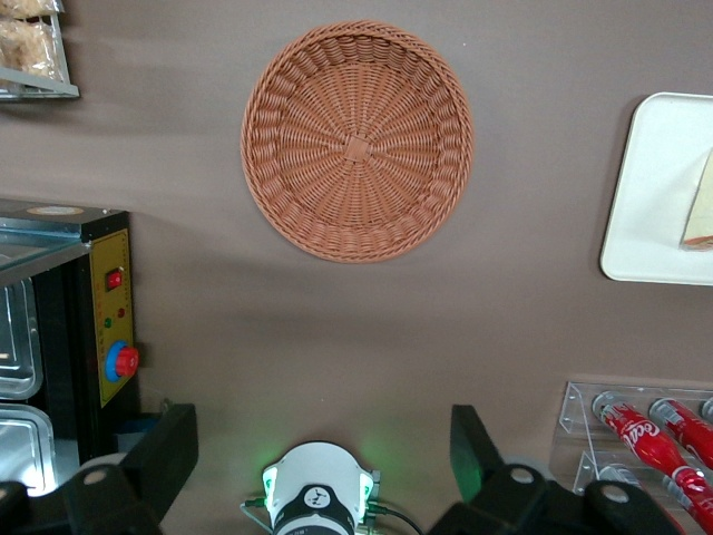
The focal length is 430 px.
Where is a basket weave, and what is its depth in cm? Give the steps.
Location: (358, 144)
Edges: (303, 249), (410, 34)
Apparent span = √((410 - 303)² + (249 - 34)²) = 240 px
Actual span ≈ 29.3 cm
Depth = focal length × actual span / apparent span = 430 × 29.3 / 240 = 52.5 cm
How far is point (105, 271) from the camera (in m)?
0.555
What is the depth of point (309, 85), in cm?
55.9
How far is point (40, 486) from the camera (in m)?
0.586
